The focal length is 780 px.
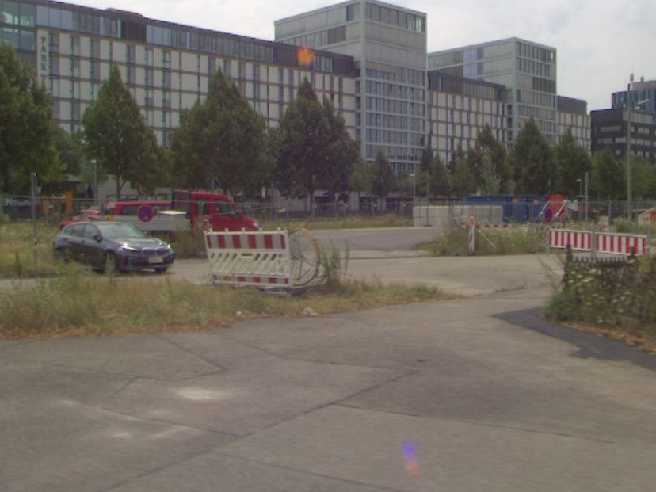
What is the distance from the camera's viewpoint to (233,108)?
6548 centimetres

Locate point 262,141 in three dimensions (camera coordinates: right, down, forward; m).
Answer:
(-5.58, -8.60, 66.44)

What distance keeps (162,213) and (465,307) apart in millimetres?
21403

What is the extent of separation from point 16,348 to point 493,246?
25.9 m

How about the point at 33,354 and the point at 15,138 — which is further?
the point at 15,138

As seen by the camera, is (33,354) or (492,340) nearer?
(33,354)

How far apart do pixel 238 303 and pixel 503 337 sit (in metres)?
4.10

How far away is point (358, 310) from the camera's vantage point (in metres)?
12.0

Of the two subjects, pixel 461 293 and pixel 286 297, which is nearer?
pixel 286 297

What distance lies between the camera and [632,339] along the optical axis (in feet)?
28.5

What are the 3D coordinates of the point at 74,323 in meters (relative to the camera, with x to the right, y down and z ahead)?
(-3.07, 0.90, 9.53)

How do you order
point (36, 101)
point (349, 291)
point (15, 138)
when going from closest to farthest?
point (349, 291), point (15, 138), point (36, 101)

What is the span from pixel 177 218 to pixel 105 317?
2100cm

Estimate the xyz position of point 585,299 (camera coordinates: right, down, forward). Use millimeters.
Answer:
(3305, 663, 9945)

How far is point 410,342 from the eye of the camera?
28.8 ft

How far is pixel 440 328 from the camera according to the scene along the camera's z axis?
995cm

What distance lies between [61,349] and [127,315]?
263cm

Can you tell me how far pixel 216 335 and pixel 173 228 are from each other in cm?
2161

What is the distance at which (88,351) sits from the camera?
8.08m

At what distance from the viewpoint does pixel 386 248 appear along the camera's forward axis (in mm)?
34019

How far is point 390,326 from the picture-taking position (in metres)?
10.2

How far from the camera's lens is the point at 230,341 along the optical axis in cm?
873

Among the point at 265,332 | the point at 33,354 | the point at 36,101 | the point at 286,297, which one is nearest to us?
the point at 33,354
